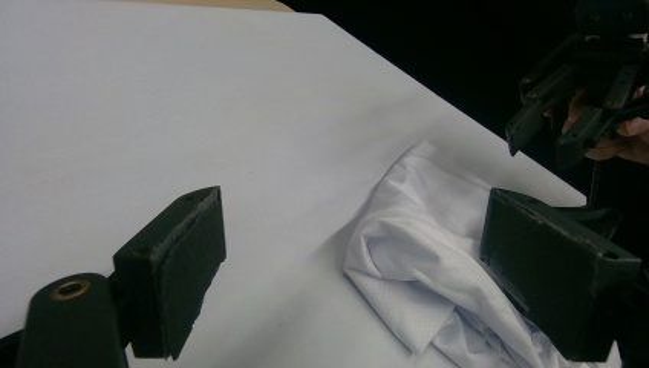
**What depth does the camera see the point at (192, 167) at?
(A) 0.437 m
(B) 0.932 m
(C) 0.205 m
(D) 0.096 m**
C

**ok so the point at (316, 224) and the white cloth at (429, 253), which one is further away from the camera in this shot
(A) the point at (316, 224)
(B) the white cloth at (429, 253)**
A

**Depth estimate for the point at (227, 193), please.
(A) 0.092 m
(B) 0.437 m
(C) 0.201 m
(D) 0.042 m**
C

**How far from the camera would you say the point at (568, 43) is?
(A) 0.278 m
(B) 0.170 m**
A

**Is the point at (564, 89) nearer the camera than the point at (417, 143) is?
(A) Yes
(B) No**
A

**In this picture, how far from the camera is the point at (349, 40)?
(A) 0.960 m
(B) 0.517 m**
B

